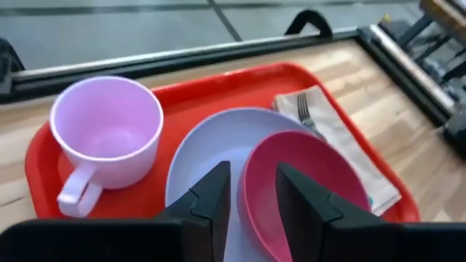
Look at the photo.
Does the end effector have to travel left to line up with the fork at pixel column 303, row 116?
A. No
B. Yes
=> A
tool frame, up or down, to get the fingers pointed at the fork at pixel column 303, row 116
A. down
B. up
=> A
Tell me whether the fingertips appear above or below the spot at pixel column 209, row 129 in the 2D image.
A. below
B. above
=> A
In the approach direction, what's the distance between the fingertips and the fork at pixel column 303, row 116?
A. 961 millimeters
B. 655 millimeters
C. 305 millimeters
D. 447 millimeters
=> C
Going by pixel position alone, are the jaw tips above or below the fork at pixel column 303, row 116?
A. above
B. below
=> B
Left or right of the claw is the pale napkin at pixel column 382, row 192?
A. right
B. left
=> A
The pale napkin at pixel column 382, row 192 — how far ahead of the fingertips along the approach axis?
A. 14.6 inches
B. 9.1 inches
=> B
